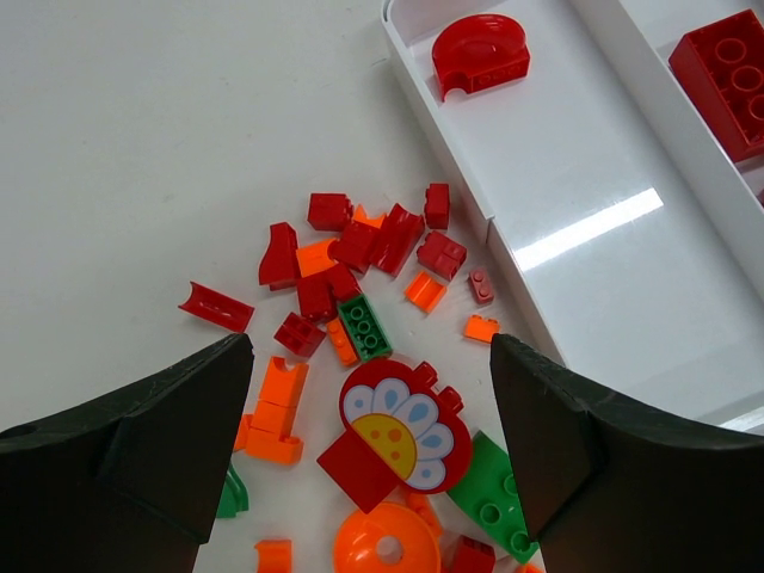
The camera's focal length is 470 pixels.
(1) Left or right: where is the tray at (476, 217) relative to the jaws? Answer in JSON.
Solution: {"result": "right"}
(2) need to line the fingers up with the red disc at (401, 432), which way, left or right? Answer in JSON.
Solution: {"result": "right"}
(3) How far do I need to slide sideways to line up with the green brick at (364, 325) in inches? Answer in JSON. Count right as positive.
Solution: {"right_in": -0.2}
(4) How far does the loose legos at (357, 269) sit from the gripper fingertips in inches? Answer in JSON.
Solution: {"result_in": 3.8}
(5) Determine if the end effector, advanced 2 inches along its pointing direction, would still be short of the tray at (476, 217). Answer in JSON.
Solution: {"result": true}
